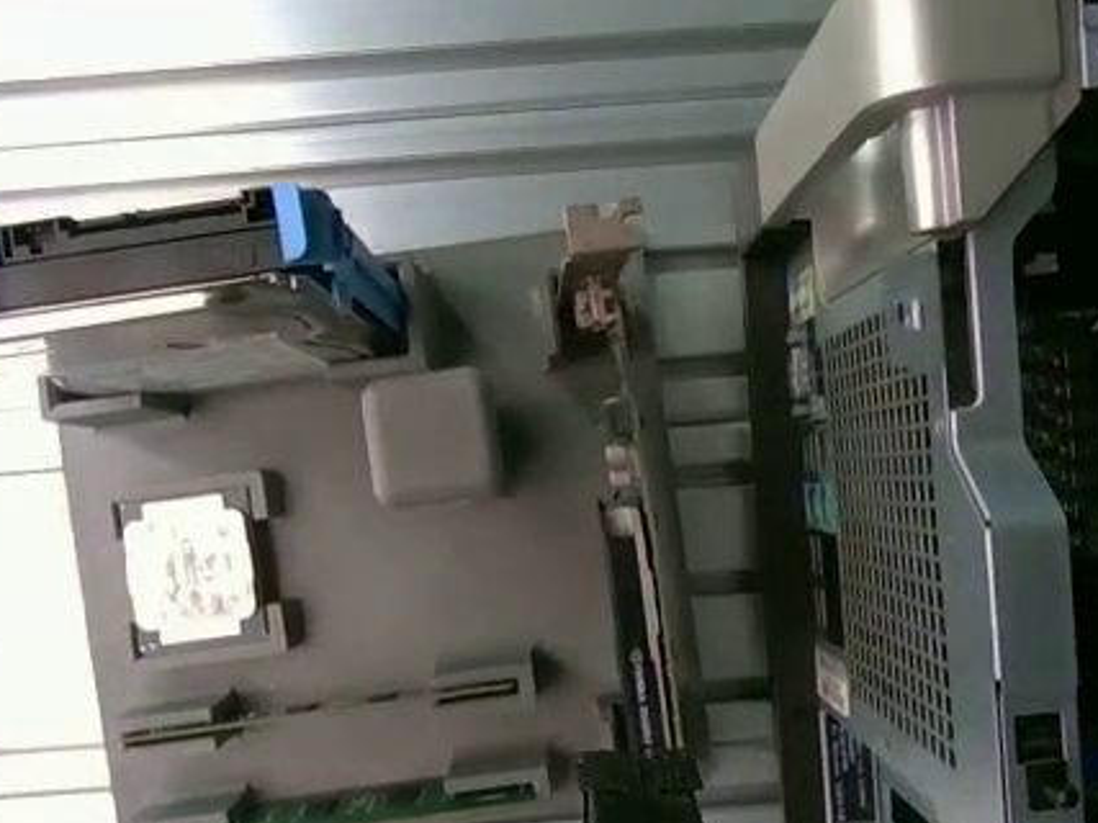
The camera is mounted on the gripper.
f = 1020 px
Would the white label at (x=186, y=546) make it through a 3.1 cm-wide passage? no
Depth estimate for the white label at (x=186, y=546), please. 34.8 cm
